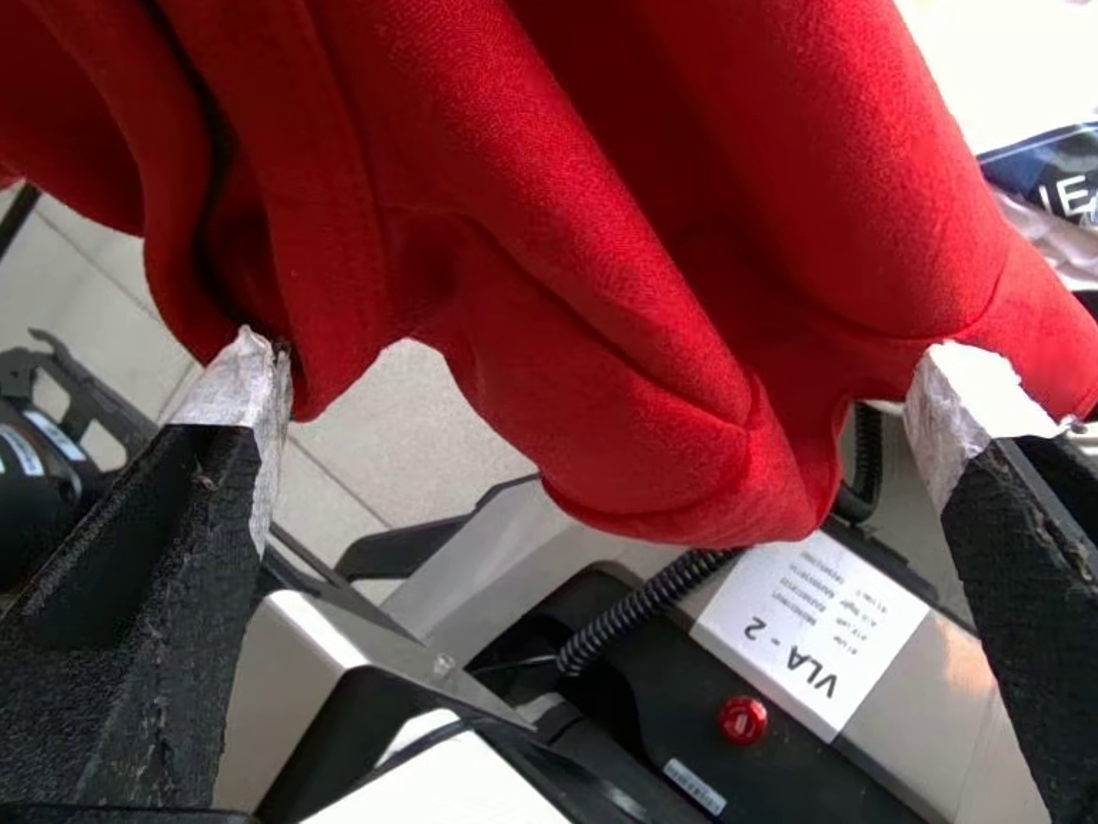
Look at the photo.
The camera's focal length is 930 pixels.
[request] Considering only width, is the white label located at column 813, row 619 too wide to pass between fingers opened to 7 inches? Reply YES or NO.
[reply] NO
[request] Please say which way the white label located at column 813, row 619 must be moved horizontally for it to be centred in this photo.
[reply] left
